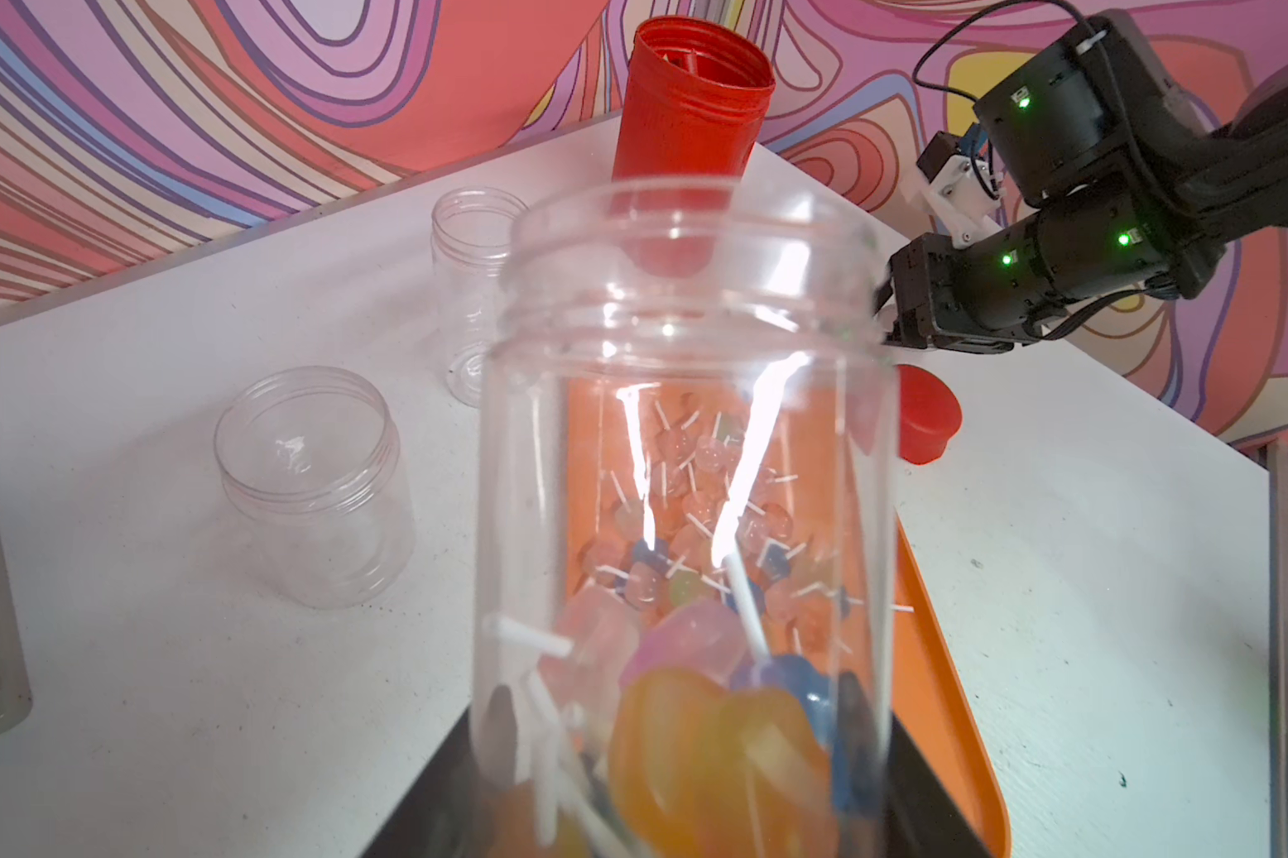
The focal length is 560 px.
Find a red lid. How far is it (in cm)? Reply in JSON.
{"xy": [929, 405], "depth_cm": 41.0}
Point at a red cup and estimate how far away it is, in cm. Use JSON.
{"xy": [698, 98], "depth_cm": 37.8}
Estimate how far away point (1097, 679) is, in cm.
33.9
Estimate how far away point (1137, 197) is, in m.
0.267
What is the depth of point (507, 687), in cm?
8.3
